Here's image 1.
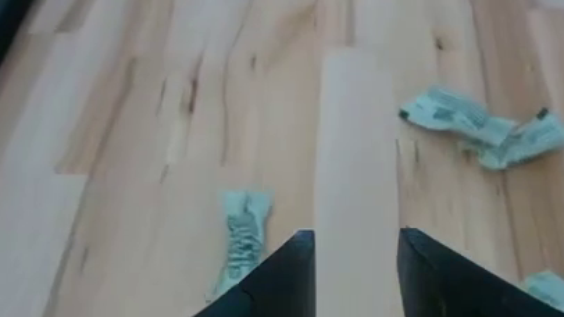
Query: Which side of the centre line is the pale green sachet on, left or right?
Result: right
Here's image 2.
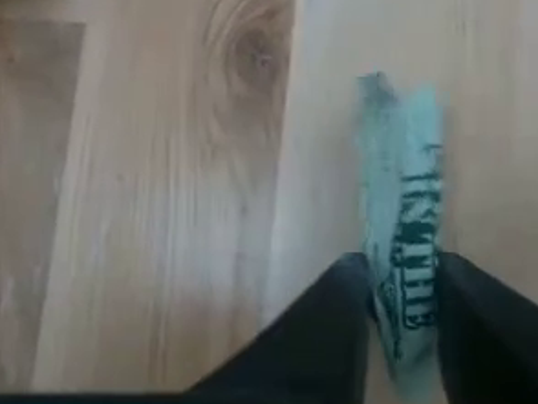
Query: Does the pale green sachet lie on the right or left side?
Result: right
